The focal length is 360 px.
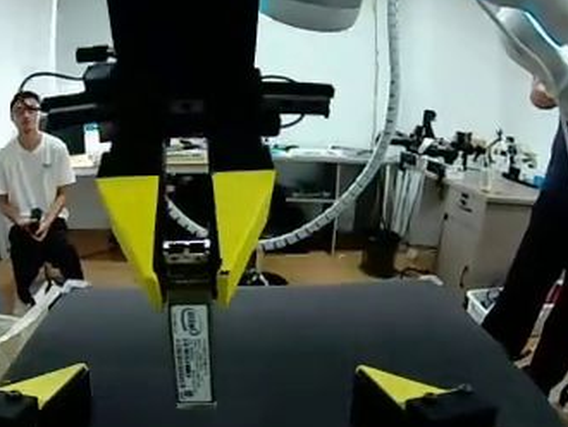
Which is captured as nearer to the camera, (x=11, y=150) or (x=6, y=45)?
(x=11, y=150)

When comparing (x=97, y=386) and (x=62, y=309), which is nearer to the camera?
(x=97, y=386)

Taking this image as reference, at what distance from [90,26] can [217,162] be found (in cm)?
316.1

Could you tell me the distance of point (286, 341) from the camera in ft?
1.52

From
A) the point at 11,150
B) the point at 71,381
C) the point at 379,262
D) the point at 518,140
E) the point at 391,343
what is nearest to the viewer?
the point at 71,381

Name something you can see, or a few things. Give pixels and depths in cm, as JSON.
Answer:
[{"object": "slim silver optical module", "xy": [190, 355], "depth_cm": 10.4}]

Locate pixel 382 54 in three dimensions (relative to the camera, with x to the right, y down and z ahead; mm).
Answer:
(858, -1309, 2730)

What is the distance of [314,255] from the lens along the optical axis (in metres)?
2.66

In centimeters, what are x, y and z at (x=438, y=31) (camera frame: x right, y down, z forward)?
(138.0, -154.9, 264.3)

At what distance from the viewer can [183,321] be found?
0.334 ft

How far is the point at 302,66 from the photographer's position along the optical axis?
8.872 feet

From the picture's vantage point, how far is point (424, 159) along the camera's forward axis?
2.15 m

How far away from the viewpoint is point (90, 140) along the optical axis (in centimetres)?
263.5

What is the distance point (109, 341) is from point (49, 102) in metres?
0.38

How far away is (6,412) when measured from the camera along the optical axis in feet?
0.17

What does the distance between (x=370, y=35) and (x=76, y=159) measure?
253.0cm

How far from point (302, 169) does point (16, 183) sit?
195.2cm

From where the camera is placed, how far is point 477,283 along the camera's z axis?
178.1 centimetres
